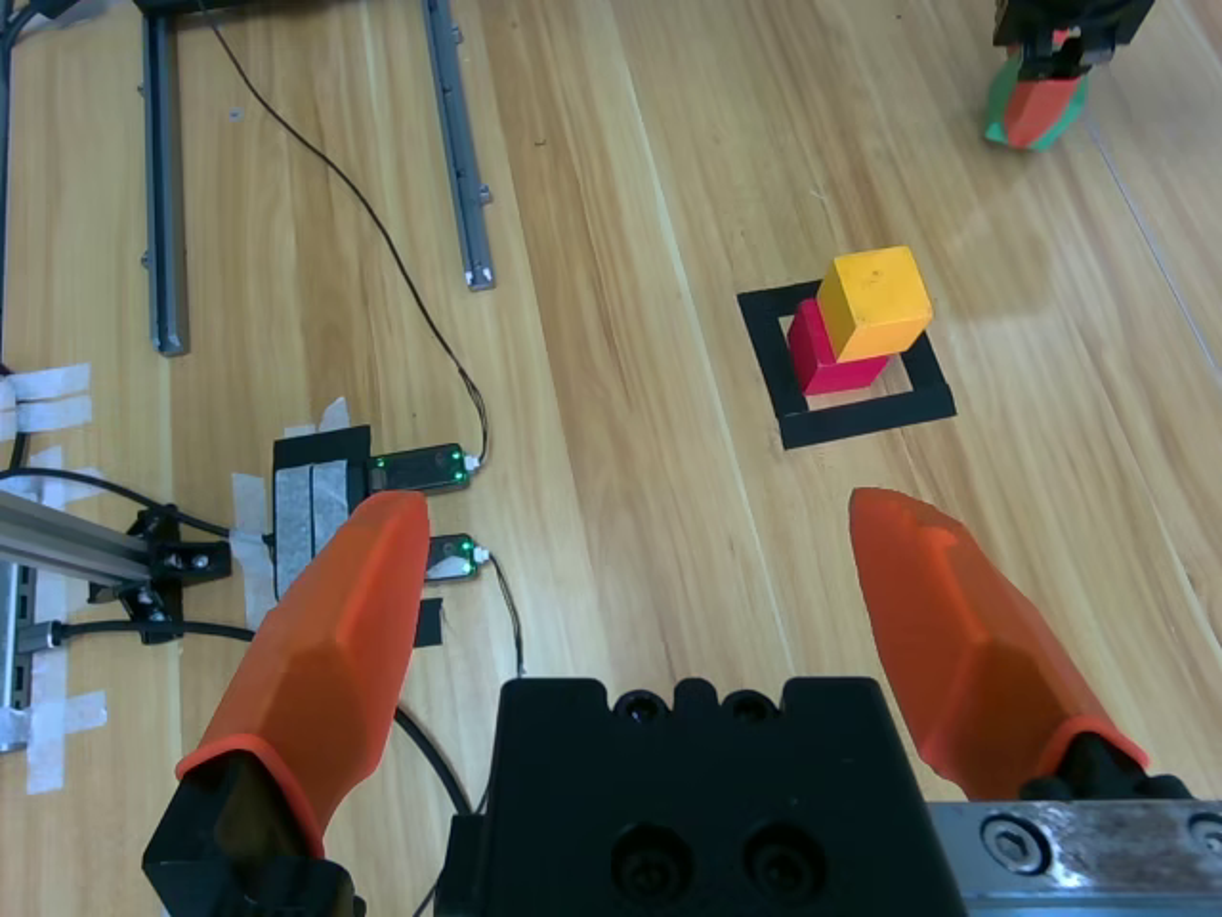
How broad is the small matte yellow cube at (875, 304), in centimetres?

about 5 centimetres

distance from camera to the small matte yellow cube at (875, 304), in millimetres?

about 355 millimetres

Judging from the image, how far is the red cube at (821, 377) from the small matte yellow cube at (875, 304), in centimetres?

about 6 centimetres

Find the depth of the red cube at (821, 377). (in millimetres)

about 407 millimetres

